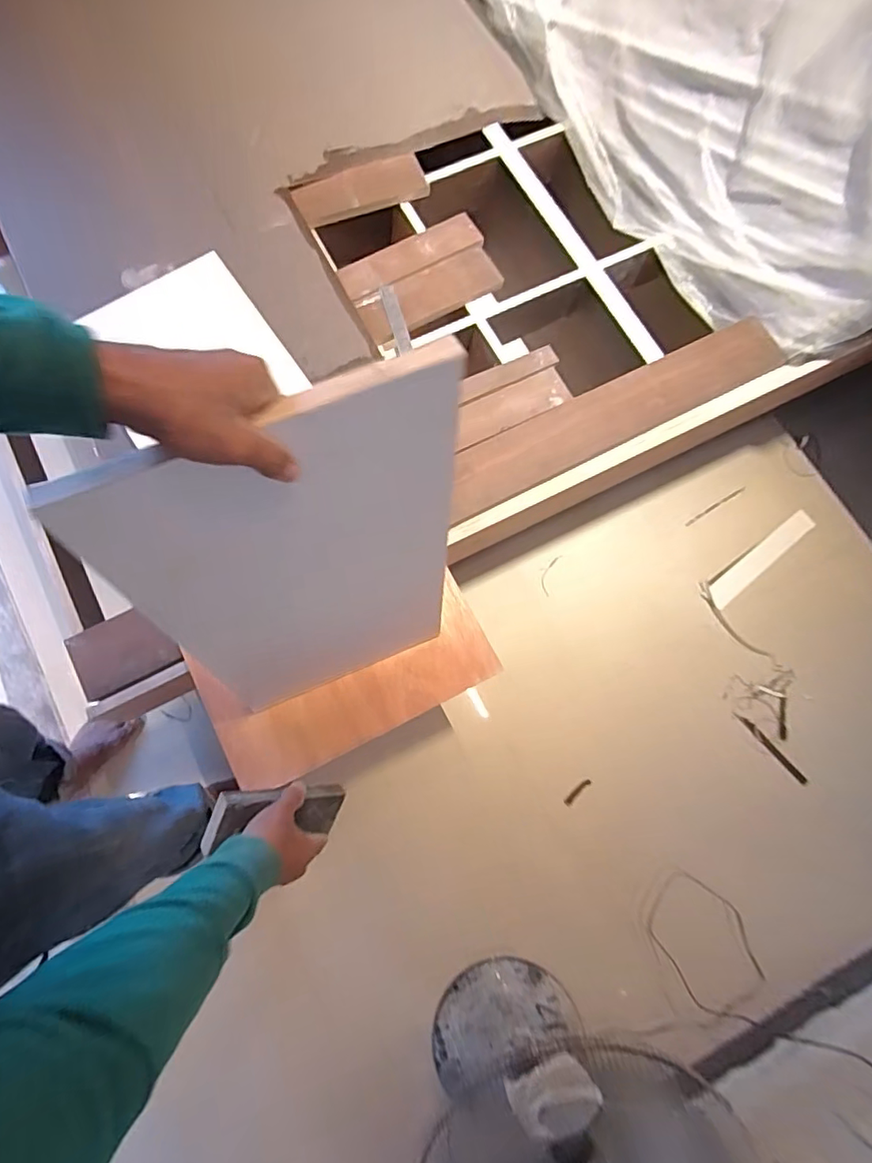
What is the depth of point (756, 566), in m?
1.264
